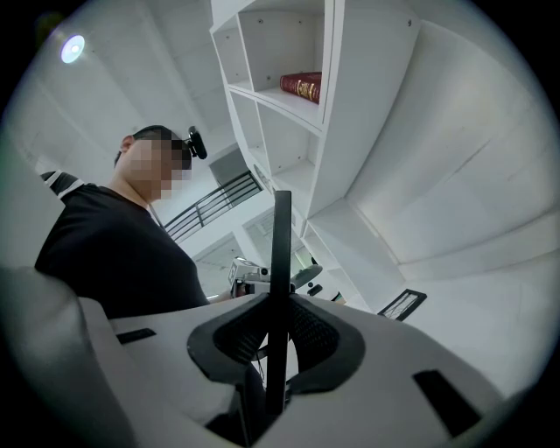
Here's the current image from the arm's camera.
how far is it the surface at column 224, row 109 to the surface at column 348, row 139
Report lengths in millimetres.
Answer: 4017 millimetres
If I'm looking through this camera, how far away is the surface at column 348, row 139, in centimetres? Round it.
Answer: 25 centimetres
